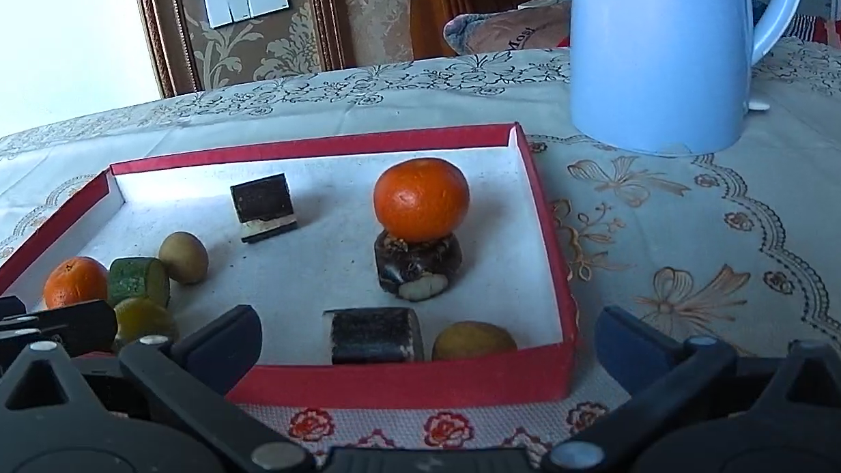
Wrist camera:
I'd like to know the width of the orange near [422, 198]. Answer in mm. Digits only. 43
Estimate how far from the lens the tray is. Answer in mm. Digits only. 241
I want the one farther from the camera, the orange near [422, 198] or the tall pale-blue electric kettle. tall pale-blue electric kettle
